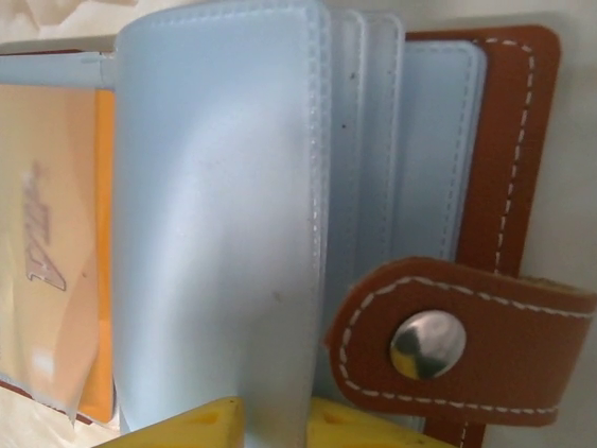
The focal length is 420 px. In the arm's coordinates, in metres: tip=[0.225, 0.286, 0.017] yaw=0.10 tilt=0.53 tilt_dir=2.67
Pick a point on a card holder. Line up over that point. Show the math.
Card holder: at (524, 159)
Going straight down, the gripper lands at: (272, 417)
Offset right in the picture ≈ 0.045 m
Offset up in the picture ≈ 0.056 m
Picture right, in the arm's axes = (cos(yaw), sin(yaw)) = (cos(0.10), sin(0.10)) = (0.995, 0.100)
Picture up, in the arm's axes = (-sin(yaw), cos(yaw)) = (-0.100, 0.995)
Move = offset right × picture right + offset up × picture up = 0.045 × (0.995, 0.100) + 0.056 × (-0.100, 0.995) = (0.039, 0.060) m
New position = tip + move = (0.225, 0.286) + (0.039, 0.060) = (0.264, 0.346) m
Length of the move = √(0.039² + 0.060²) = 0.072 m
Already lined up (within 0.02 m)? 0.072 ≥ 0.02, so no
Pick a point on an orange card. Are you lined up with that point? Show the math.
Orange card: at (31, 244)
Going straight down, the gripper lands at: (272, 417)
Offset right in the picture ≈ -0.071 m
Offset up in the picture ≈ 0.036 m
Picture right, in the arm's axes = (cos(yaw), sin(yaw)) = (cos(0.10), sin(0.10)) = (0.995, 0.100)
Picture up, in the arm's axes = (-sin(yaw), cos(yaw)) = (-0.100, 0.995)
Move = offset right × picture right + offset up × picture up = -0.071 × (0.995, 0.100) + 0.036 × (-0.100, 0.995) = (-0.074, 0.029) m
New position = tip + move = (0.225, 0.286) + (-0.074, 0.029) = (0.151, 0.315) m
Length of the move = √((-0.074)² + 0.029²) = 0.079 m
Lined up (within 0.02 m)? 0.079 ≥ 0.02, so no
